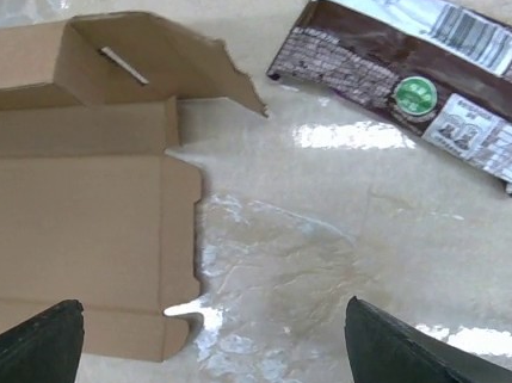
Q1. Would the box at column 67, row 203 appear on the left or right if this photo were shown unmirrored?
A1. left

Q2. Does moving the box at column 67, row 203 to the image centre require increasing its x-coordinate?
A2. yes

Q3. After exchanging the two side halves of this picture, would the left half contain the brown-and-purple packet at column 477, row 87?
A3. yes

